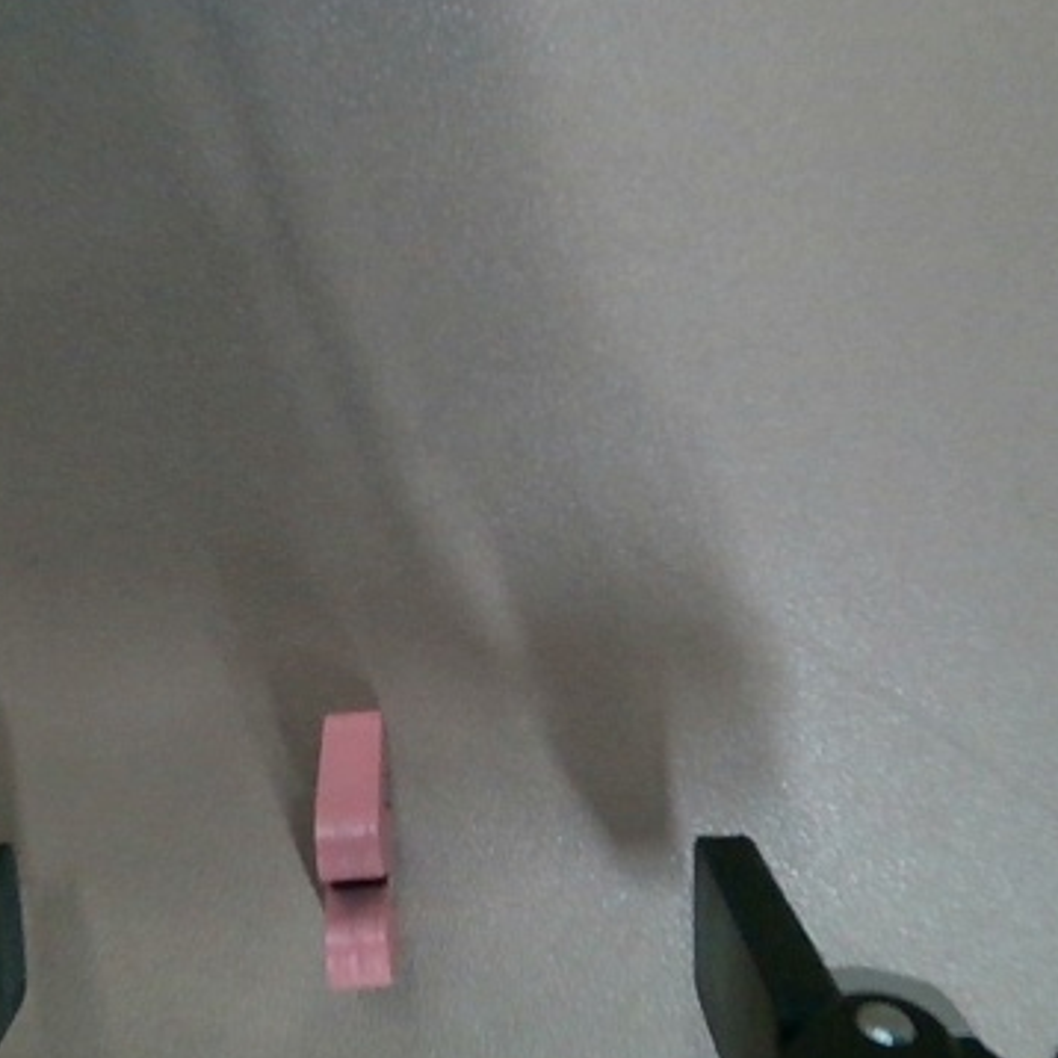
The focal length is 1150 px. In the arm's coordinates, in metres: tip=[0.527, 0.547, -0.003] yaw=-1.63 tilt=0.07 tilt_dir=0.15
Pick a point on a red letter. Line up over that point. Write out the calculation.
Red letter: at (353, 849)
Going straight down, the gripper lands at: (360, 855)
Gap right in the image: about 0.001 m
Gap up in the image: about 0.009 m
Image right, in the arm's axes = (cos(yaw), sin(yaw)) = (cos(-1.63), sin(-1.63)) = (-0.059, -0.998)
Image up, in the arm's axes = (-sin(yaw), cos(yaw)) = (0.998, -0.059)
Move = gap right * image right + gap up * image up = 0.001 * (-0.059, -0.998) + 0.009 * (0.998, -0.059) = (0.009, -0.002) m
New position = tip + move = (0.527, 0.547) + (0.009, -0.002) = (0.536, 0.545) m
Length of the move = sqrt(0.009^2 + (-0.002)^2) = 0.009 m
Lined up before moving (within 0.02 m)? 0.009 < 0.02, so yes
